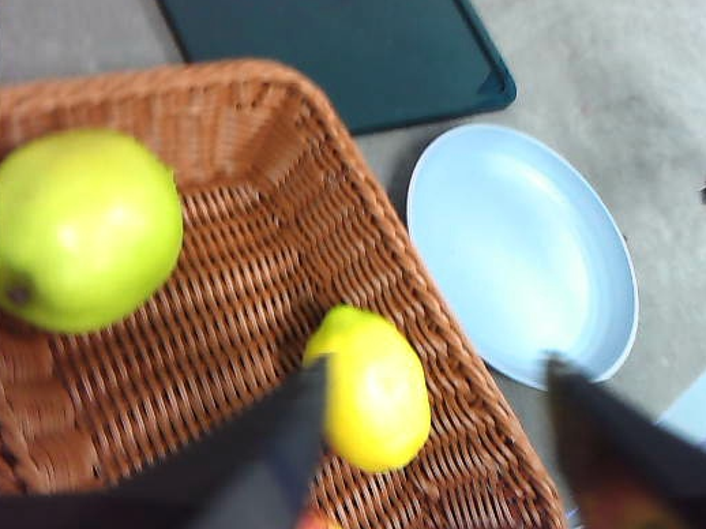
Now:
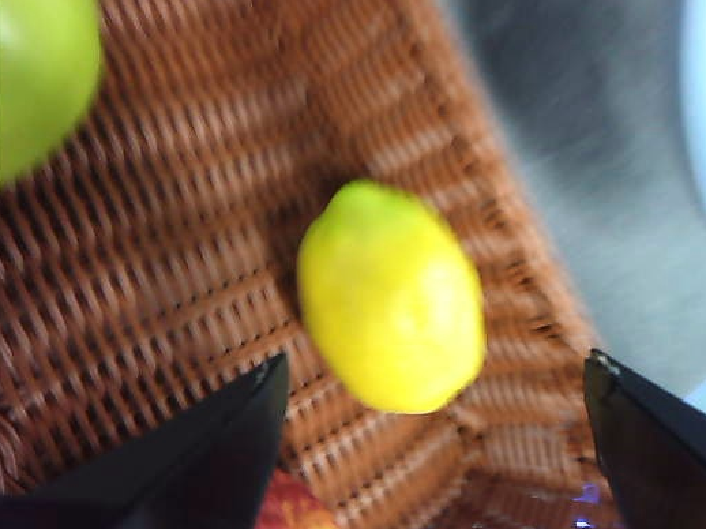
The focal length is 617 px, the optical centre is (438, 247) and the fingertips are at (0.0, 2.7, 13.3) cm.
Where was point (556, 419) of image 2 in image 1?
[494, 471]
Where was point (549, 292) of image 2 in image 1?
[478, 372]
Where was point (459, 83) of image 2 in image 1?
[404, 238]
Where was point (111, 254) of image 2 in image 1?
[174, 372]
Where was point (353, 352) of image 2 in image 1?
[344, 415]
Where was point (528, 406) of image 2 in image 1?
[472, 467]
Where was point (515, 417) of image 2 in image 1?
[464, 478]
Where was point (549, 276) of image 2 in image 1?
[475, 361]
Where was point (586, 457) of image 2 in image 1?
[518, 496]
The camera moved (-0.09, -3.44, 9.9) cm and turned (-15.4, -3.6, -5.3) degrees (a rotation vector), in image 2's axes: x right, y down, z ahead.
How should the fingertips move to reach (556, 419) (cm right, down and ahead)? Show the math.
In image 1: (494, 471)
Lens distortion: small
Corrected for the turn = (494, 471) rotated by (15.4, 3.6, 5.3) degrees = (517, 303)
Shift in y = 303 - 419 = -116 px
Pixels from centre = 303 - 247 = 56 px
Depth = (focal length * move down - pixels from centre * move ahead) / shift = (617 * (-3.44) - 56 * 9.9) / (-116) = (-2122.48 - 554.4) / (-116) = -2676.88 / (-116) = 23.1 cm
Right of the camera = (x - centre x) * depth / focal length = (556 - 438) * 23.1 / 617 = 4.4 cm
Down from the camera = (y - centre y) * depth / focal length = (419 - 247) * 23.1 / 617 = 6.4 cm
From the fingertips = (right, down, depth) - fingertips = (4.4, 6.4, 23.1) - (0.0, 2.7, 13.3) = (4.4, 3.7, 9.8) cm
Between the fingers? no
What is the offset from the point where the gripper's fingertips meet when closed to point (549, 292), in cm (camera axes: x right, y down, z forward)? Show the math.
In image 1: (478, 372)
Lens distortion: small
Corrected for the turn = (478, 372) rotated by (15.4, 3.6, 5.3) degrees = (512, 210)
Shift in y = 210 - 292 = -82 px
Pixels from centre = 210 - 247 = -37 px
Depth = (focal length * move down - pixels from centre * move ahead) / shift = (617 * (-3.44) - (-37) * 9.9) / (-82) = (-2122.48 - (-366.3)) / (-82) = -1756.18 / (-82) = 21.4 cm
Right of the camera = (x - centre x) * depth / focal length = (549 - 438) * 21.4 / 617 = 3.8 cm
Down from the camera = (y - centre y) * depth / focal length = (292 - 247) * 21.4 / 617 = 1.6 cm
From the fingertips = (right, down, depth) - fingertips = (3.8, 1.6, 21.4) - (0.0, 2.7, 13.3) = (3.8, -1.1, 8.1) cm
Between the fingers? no
